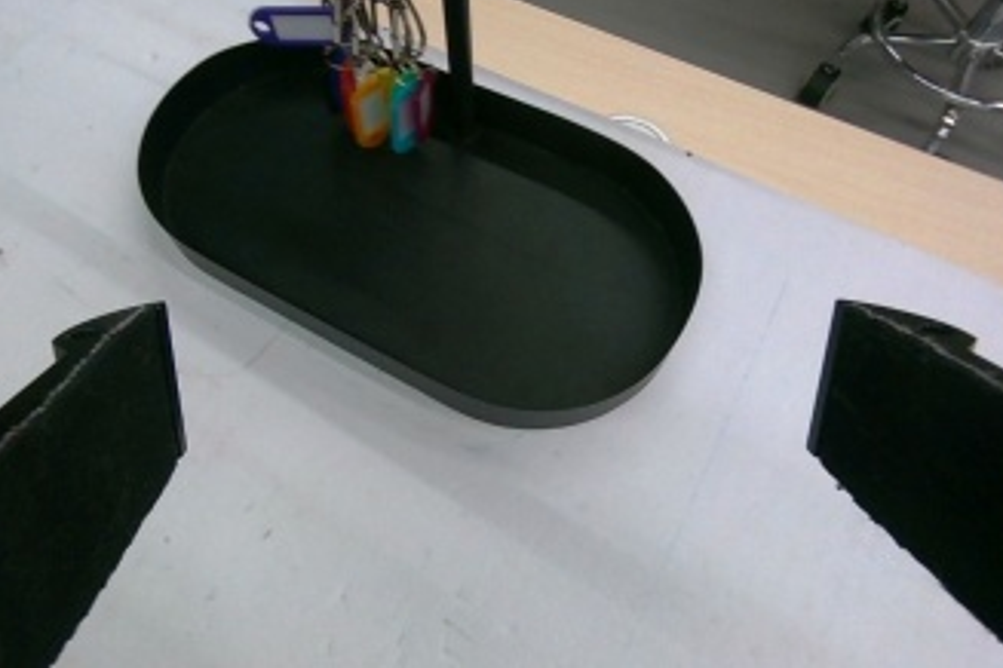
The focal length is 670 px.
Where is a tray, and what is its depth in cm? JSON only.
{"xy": [464, 255], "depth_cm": 34.0}
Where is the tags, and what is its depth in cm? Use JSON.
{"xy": [381, 87], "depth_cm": 34.1}
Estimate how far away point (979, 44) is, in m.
1.068
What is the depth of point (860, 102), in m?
1.163
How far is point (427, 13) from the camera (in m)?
0.428
